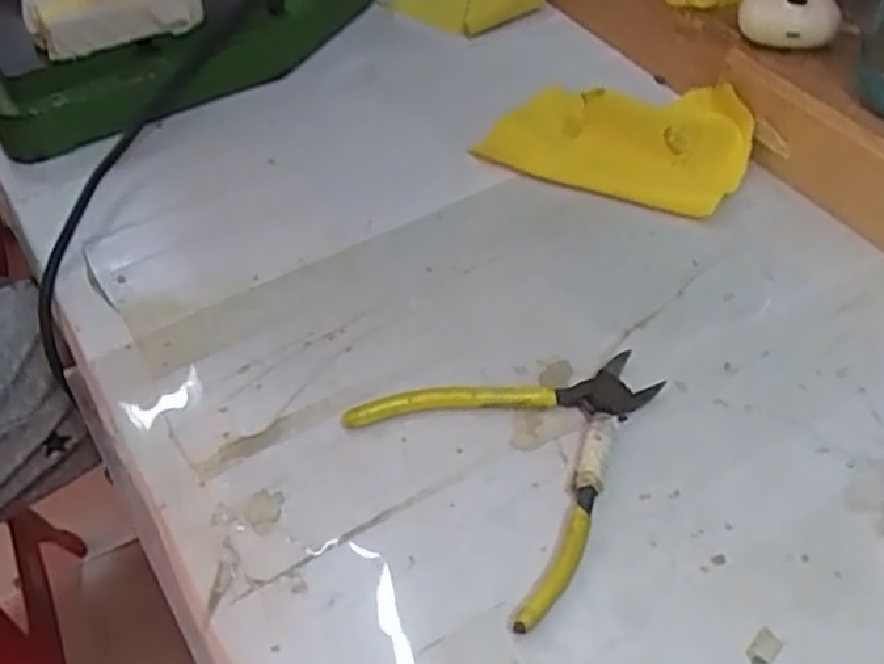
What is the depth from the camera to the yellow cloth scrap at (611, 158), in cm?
55.4
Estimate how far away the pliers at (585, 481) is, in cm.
40.3
